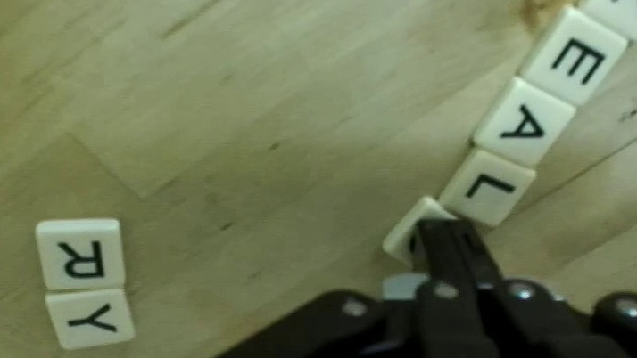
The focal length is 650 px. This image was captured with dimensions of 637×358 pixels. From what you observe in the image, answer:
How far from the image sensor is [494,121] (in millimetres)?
158

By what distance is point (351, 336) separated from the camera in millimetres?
112

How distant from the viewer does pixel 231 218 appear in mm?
163

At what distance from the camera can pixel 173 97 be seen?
0.472 feet

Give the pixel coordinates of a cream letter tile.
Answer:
(412,226)

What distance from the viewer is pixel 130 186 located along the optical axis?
0.154 meters

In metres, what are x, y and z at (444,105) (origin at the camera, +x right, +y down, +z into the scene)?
(0.030, -0.017, 0.156)

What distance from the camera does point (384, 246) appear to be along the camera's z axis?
0.175 metres

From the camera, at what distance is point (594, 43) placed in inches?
5.90

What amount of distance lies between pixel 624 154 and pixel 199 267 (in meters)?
0.115

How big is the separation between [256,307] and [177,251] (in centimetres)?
2.9

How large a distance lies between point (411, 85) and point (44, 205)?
0.090m

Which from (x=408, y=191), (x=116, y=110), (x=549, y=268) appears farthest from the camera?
(x=549, y=268)

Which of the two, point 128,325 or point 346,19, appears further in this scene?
point 128,325

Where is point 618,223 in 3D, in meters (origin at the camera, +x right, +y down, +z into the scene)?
(0.085, 0.013, 0.185)

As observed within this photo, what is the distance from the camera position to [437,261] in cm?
14.3

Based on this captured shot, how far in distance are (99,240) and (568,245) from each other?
5.01 inches

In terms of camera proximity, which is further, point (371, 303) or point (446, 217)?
point (446, 217)
